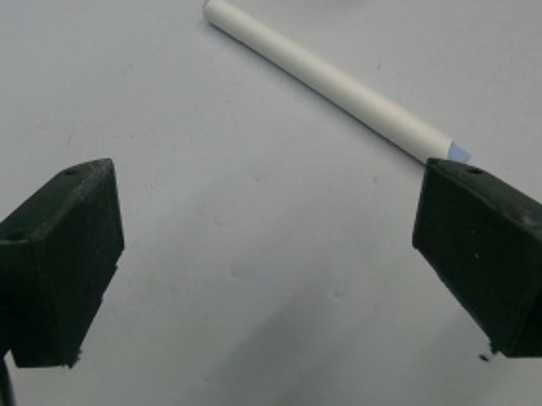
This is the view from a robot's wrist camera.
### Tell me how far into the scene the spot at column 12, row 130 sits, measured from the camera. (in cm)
18.9

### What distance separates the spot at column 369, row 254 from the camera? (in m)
0.146

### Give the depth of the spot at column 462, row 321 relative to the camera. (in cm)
13.2

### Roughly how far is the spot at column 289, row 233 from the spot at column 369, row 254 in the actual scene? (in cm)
2.9

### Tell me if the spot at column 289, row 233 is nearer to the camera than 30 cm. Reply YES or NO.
YES.

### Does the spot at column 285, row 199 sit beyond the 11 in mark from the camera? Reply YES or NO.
NO.

